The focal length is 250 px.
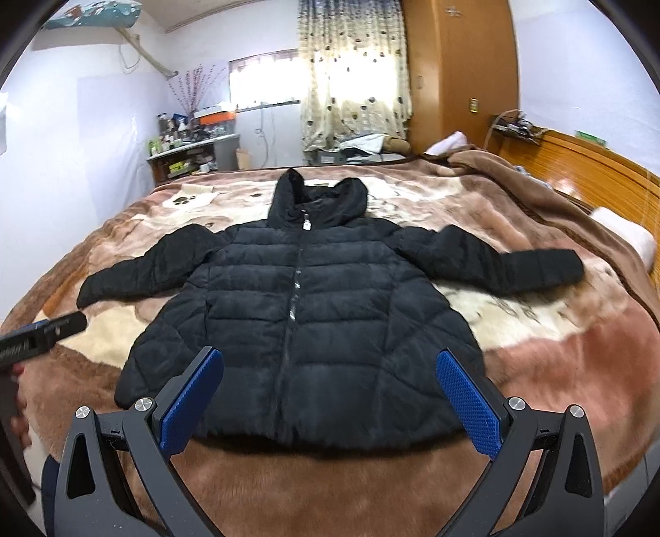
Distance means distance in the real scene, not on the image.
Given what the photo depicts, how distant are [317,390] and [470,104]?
155.1 centimetres

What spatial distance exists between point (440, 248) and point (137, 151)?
230.2cm

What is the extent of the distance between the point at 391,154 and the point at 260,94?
1254mm

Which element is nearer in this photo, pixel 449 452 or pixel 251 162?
pixel 449 452

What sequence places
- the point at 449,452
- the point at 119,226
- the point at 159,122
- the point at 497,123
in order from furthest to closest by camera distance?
the point at 159,122
the point at 497,123
the point at 119,226
the point at 449,452

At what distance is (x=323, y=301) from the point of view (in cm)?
40.0

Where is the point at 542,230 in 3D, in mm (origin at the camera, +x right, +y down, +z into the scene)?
(564, -126, 481)

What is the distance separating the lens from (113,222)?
29.39 inches

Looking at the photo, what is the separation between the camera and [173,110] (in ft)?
5.501

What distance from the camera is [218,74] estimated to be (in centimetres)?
157.0

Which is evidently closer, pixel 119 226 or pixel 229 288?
pixel 229 288

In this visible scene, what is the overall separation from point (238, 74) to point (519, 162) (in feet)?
7.416

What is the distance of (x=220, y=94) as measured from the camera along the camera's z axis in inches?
66.48

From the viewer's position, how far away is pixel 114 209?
4.425 ft

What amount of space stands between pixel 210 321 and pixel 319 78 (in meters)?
2.048

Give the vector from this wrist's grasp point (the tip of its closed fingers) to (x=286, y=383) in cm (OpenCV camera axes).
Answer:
(-4.9, 8.7, 14.8)

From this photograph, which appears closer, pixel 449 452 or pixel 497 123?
pixel 449 452

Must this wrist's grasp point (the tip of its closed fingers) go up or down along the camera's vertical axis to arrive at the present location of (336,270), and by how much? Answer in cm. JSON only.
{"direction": "up", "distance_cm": 5.1}

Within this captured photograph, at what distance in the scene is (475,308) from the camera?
0.394 meters

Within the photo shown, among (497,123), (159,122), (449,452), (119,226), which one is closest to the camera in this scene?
(449,452)

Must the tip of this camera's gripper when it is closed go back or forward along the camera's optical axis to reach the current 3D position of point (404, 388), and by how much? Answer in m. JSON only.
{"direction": "forward", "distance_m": 0.130}

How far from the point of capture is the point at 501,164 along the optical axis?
0.666 m

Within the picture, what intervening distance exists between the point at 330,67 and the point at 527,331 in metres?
2.182

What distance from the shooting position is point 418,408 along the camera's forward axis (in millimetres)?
239

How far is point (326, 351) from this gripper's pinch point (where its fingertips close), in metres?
0.193

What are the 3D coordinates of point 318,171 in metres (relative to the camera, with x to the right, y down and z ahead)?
(-0.048, -0.555, 1.239)

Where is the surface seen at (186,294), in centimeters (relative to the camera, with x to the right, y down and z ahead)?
(-26.3, 3.1, 42.2)
